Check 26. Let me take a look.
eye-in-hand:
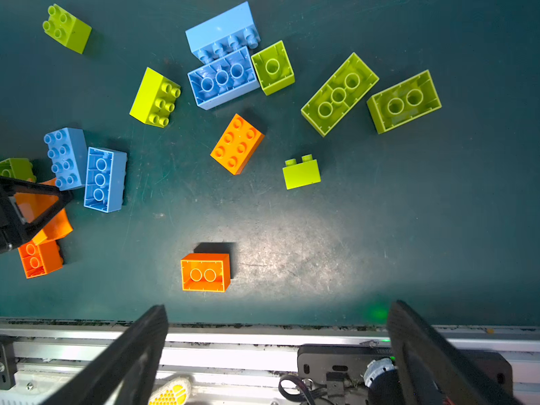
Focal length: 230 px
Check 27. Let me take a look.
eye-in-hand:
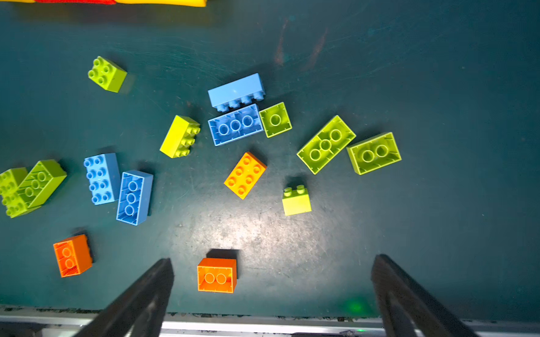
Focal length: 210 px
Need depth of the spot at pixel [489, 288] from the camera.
That's 27.0 cm.

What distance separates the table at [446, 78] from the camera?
The camera is 24.2 cm from the table at [446, 78].

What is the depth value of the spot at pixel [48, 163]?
Maybe 29.1 cm.

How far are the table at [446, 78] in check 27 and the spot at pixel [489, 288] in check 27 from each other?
My estimate is 24.6 cm.

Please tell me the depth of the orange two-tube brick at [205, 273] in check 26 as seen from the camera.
I'd say 24.4 cm.

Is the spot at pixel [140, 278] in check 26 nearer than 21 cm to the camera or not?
no

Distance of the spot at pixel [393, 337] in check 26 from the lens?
It's 9.5 cm away.

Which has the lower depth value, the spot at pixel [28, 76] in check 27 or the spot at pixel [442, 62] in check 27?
The spot at pixel [442, 62] in check 27, it seems.

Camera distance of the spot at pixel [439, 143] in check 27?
25.3 cm.

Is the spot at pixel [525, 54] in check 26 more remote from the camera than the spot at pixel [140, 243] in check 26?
no

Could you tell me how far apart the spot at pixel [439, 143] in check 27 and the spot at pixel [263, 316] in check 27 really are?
My estimate is 31.3 cm.

